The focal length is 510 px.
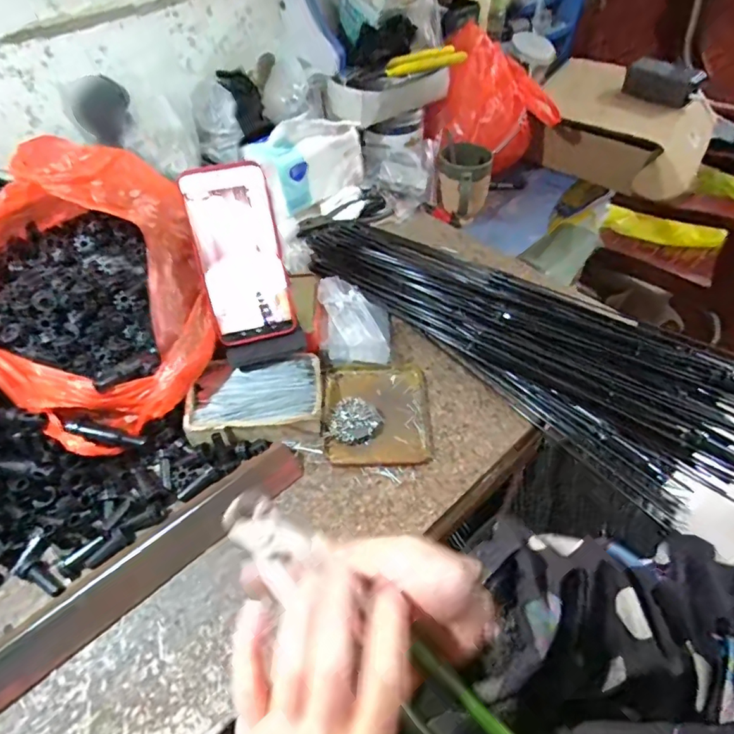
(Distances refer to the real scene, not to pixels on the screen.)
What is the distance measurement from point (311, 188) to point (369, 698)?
2.076 ft

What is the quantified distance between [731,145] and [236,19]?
182.4 cm

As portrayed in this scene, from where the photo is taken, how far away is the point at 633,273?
4.572ft

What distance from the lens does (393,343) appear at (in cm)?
58.8

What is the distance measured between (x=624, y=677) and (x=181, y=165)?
696 millimetres

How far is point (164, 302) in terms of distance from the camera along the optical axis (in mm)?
464

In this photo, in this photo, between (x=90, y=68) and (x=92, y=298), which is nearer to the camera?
(x=92, y=298)

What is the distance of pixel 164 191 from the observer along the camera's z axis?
1.652 feet

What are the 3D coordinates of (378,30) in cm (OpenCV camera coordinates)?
(1.7, -51.9, 78.2)

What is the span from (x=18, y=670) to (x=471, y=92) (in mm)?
893

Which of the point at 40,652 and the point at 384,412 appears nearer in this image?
the point at 40,652

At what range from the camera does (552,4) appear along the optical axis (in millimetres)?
1144

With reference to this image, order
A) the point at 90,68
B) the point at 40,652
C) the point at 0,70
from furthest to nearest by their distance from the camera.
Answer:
1. the point at 90,68
2. the point at 0,70
3. the point at 40,652

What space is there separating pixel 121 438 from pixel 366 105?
22.22 inches

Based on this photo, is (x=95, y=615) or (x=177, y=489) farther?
(x=177, y=489)

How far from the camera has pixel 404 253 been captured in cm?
66.6

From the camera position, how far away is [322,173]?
712mm

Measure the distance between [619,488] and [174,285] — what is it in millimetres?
452

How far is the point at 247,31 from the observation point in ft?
2.512

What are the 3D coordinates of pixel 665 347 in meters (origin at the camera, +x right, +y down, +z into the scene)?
(0.321, -0.021, 0.544)

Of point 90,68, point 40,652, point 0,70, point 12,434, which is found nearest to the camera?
point 40,652

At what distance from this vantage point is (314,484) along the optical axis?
1.534 feet

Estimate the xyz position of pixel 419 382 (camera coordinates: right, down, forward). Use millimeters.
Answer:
(57, 17, 551)
